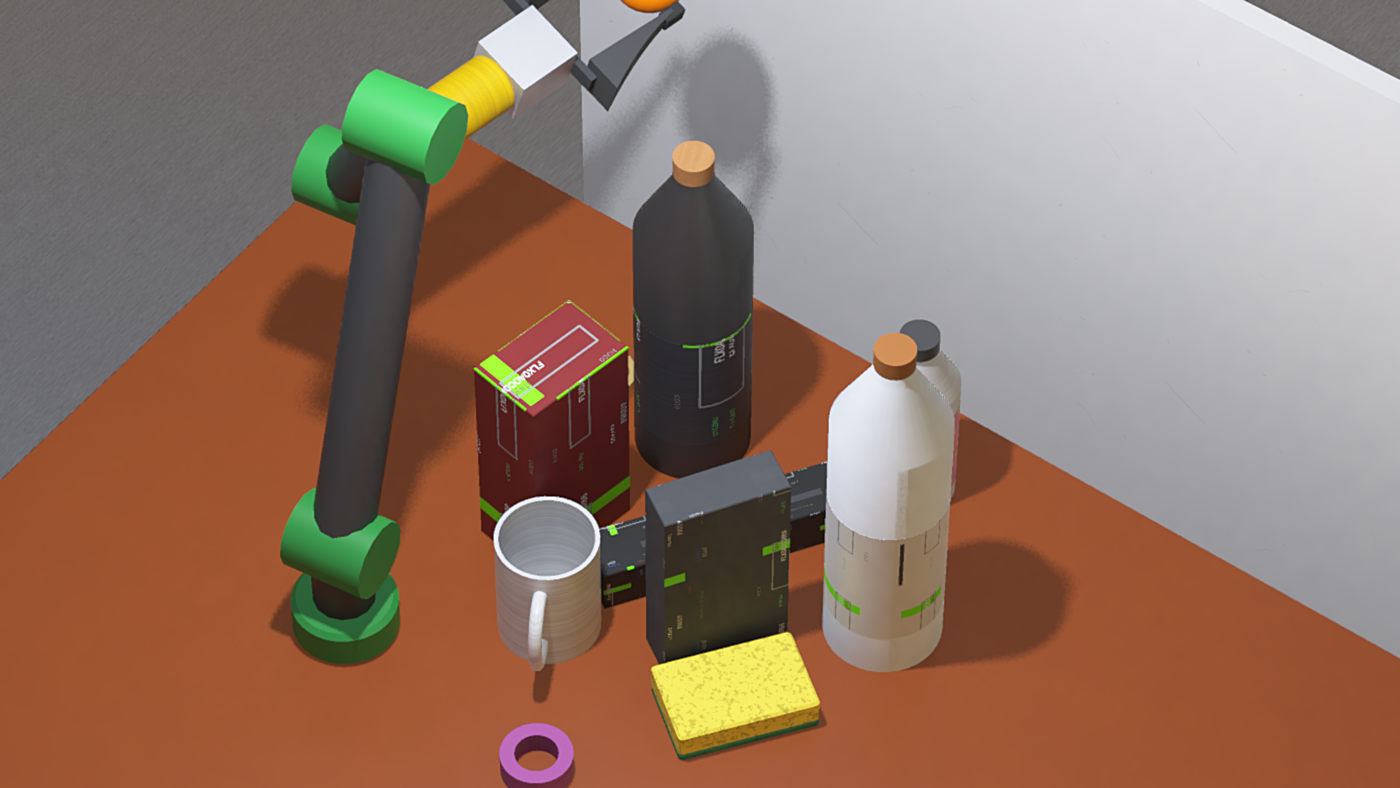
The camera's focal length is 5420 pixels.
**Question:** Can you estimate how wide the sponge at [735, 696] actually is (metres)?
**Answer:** 0.07

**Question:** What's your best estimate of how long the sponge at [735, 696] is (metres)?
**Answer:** 0.11

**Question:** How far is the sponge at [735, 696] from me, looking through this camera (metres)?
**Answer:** 3.89

